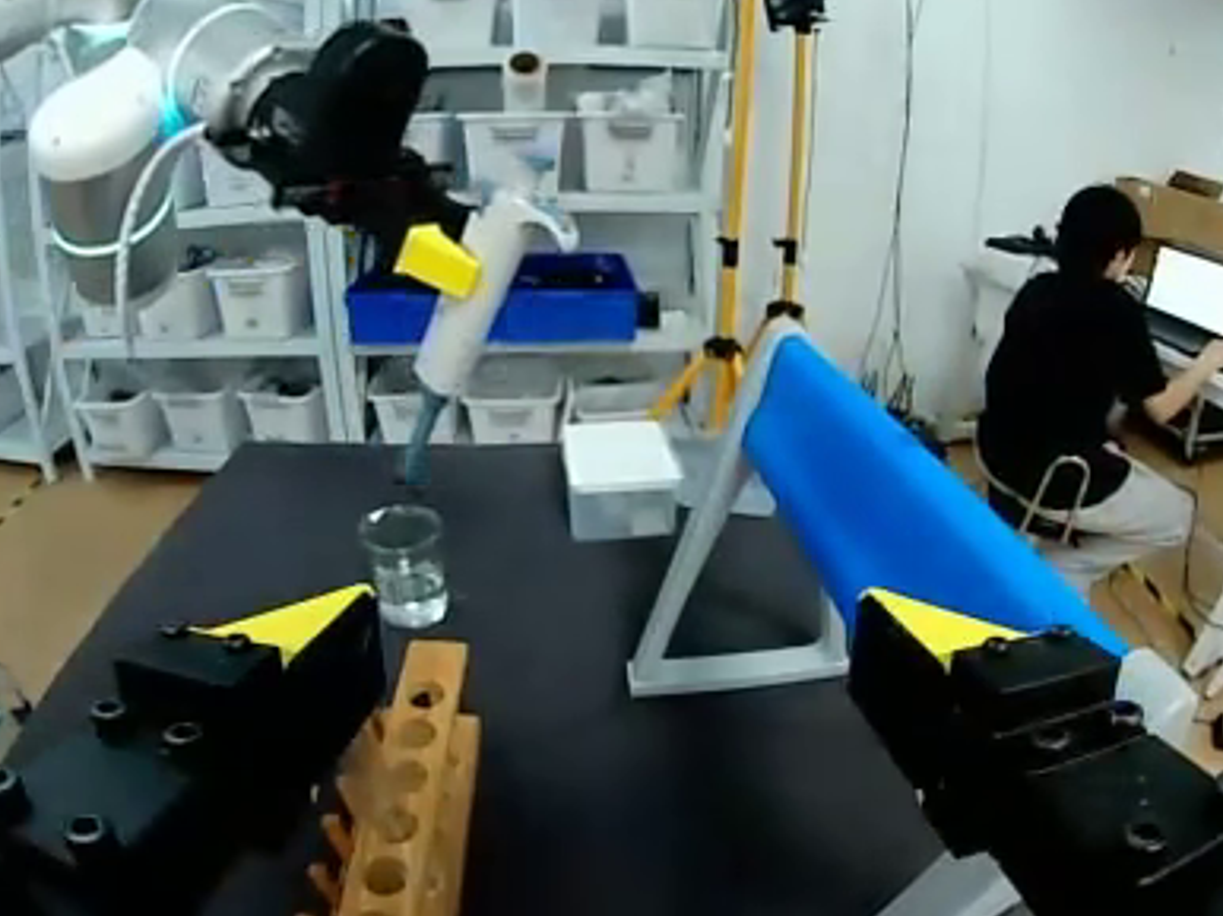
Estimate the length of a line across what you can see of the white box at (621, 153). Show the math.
Real size ≈ 27.5 cm
Edges: (584, 153), (682, 153)
Size in pixels = 682 - 584 = 98 px
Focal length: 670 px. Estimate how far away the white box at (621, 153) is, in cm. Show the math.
Distance = focal length * real size / size in pixels = 670 * 27.5 / 98 = 188.0 cm
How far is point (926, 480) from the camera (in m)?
0.206
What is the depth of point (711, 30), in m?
1.720
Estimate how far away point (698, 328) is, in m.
2.070
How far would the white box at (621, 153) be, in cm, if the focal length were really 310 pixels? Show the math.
Distance = focal length * real size / size in pixels = 310 * 27.5 / 98 = 87.0 cm
